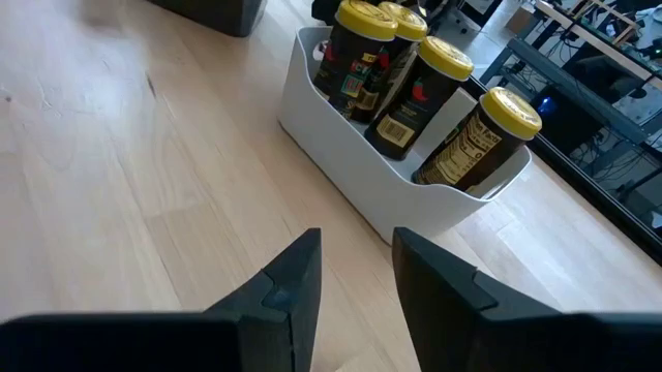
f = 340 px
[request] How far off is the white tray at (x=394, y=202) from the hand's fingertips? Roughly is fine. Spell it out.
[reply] fourteen centimetres
